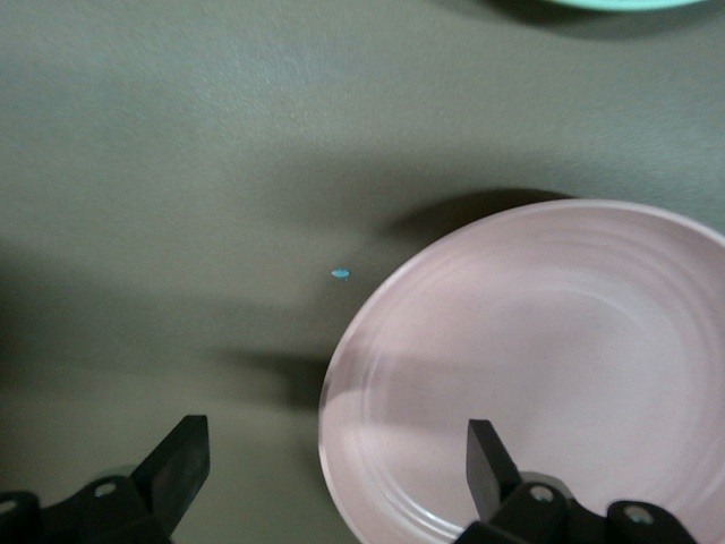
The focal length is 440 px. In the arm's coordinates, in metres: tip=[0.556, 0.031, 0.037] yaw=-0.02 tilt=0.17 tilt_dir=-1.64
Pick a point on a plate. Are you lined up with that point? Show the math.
Plate: at (562, 322)
Spot straight below the gripper: (342, 405)
Error right in the image ≈ 0.096 m
Error up in the image ≈ 0.033 m
Image right, in the arm's axes = (cos(yaw), sin(yaw)) = (cos(-0.02), sin(-0.02)) = (1.000, -0.020)
Image up, in the arm's axes = (-sin(yaw), cos(yaw)) = (0.020, 1.000)
Move = error right × image right + error up × image up = 0.096 × (1.000, -0.020) + 0.033 × (0.020, 1.000) = (0.097, 0.031) m
New position = tip + move = (0.556, 0.031) + (0.097, 0.031) = (0.653, 0.062) m
Distance to move = √(0.097² + 0.031²) = 0.102 m
Lined up (within 0.02 m)? 0.102 ≥ 0.02, so no
